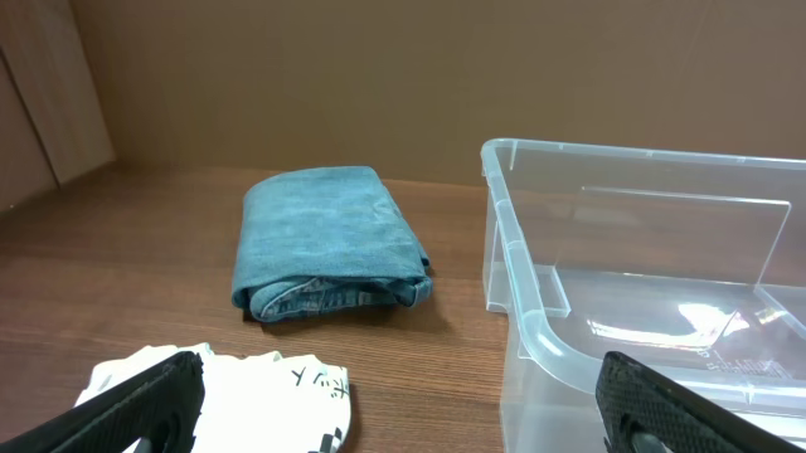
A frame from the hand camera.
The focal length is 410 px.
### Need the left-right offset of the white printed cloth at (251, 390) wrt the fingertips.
Looks like 9 cm left.

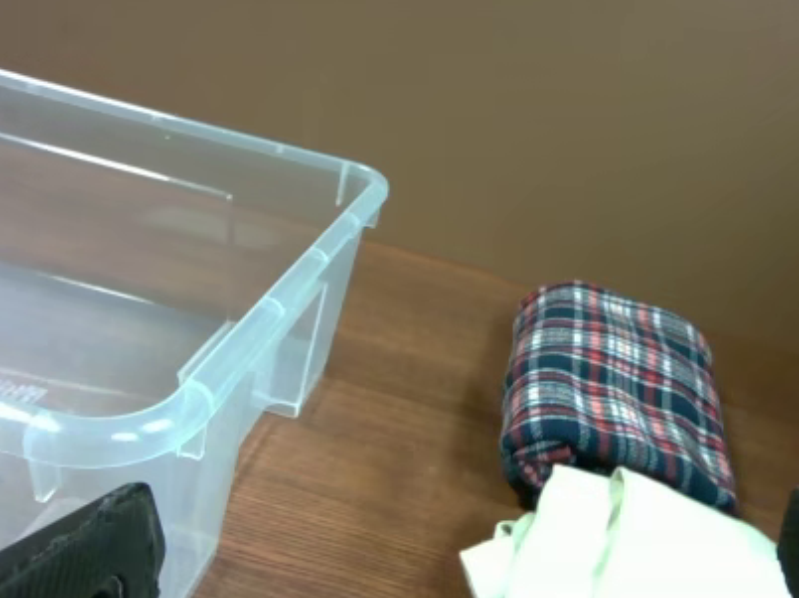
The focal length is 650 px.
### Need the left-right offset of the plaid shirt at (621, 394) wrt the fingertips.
Looks like 8 cm right.

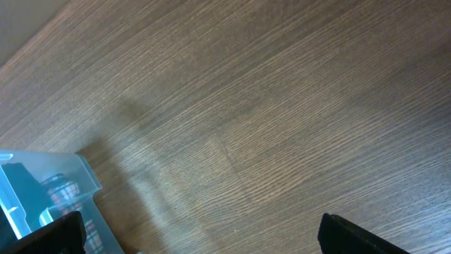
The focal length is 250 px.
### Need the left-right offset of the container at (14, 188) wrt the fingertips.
Looks like 18 cm left.

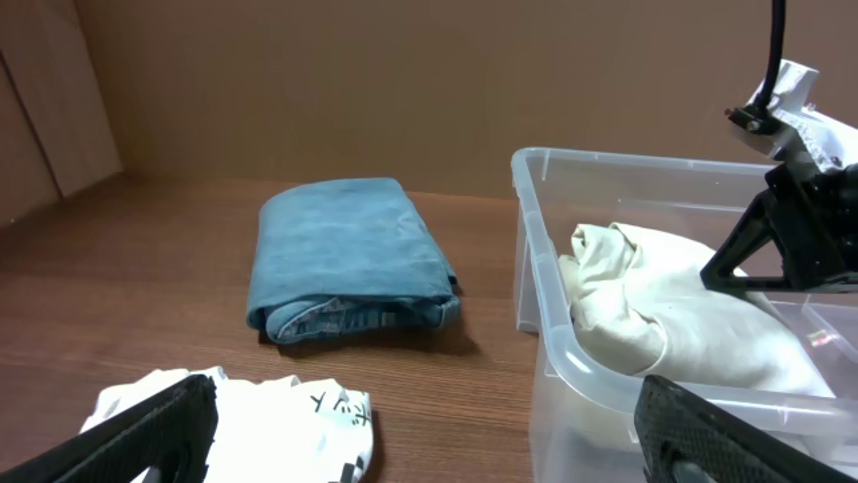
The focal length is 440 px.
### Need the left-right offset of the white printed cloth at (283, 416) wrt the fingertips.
Looks like 8 cm left.

